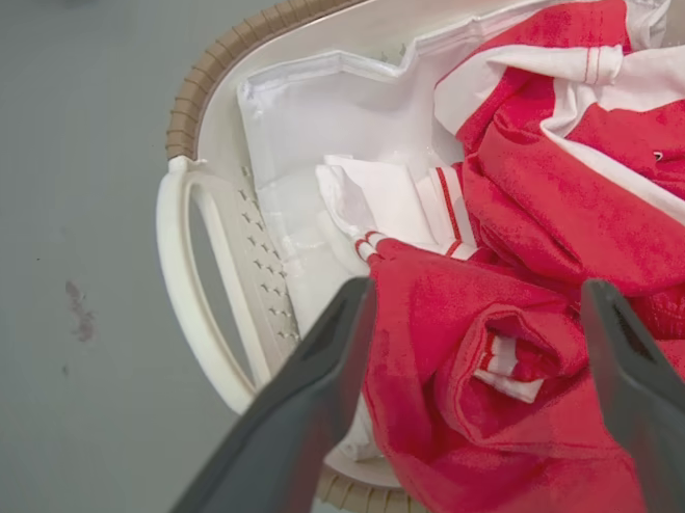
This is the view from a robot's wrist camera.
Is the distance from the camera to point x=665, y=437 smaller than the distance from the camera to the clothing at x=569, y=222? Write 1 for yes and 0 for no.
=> 1
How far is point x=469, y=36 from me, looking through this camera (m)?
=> 0.27 metres or so.
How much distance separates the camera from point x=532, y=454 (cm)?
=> I'd estimate 16 centimetres.
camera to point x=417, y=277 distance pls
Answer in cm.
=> Maybe 18 centimetres.
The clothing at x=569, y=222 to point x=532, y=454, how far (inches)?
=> roughly 4 inches
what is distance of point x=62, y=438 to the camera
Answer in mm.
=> About 379 millimetres from the camera.
